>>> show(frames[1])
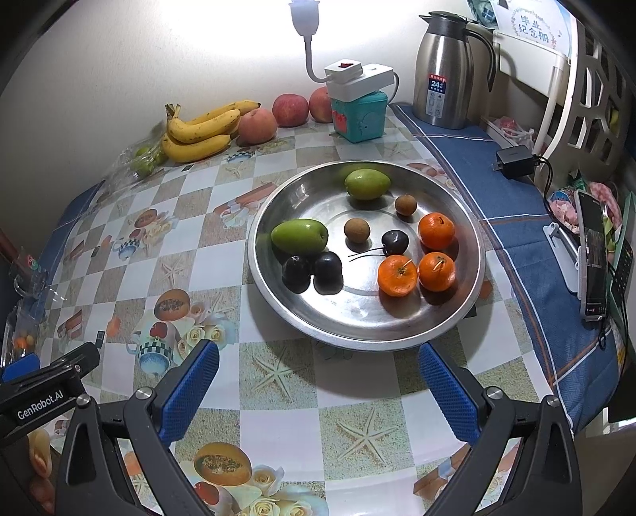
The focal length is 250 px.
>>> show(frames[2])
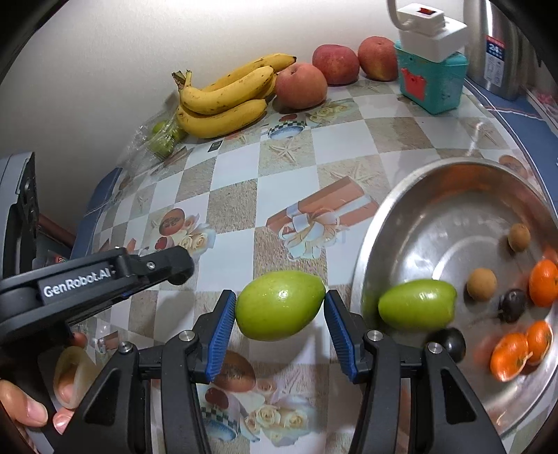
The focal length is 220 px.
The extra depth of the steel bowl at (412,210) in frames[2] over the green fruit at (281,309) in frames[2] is 4 cm.
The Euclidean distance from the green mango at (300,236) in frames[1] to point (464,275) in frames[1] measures 16 cm.
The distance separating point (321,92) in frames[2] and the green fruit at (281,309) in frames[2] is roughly 27 cm.
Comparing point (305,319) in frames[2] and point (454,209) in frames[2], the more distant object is point (454,209) in frames[2].
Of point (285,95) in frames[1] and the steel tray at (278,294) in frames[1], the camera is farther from point (285,95) in frames[1].
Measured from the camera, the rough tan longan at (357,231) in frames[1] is 24 cm away.
